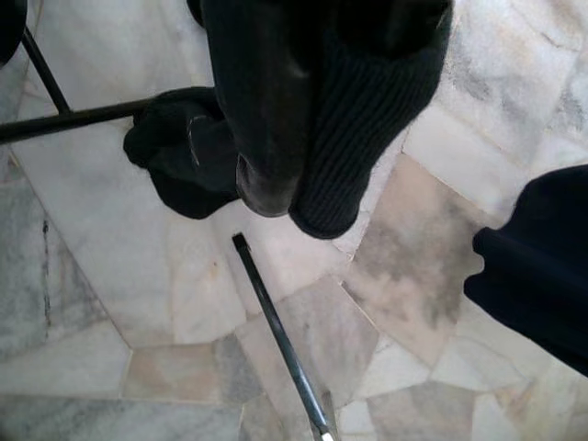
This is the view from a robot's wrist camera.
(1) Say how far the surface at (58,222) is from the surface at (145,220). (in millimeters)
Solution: ~135 mm.
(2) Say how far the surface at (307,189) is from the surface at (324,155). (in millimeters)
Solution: ~9 mm.
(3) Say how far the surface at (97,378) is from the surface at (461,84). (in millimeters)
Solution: ~854 mm.
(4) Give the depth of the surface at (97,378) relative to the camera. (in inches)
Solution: ~26.0 in.
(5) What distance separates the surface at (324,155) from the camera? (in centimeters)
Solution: ~6.2 cm.
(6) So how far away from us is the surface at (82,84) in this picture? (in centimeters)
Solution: ~54.0 cm.
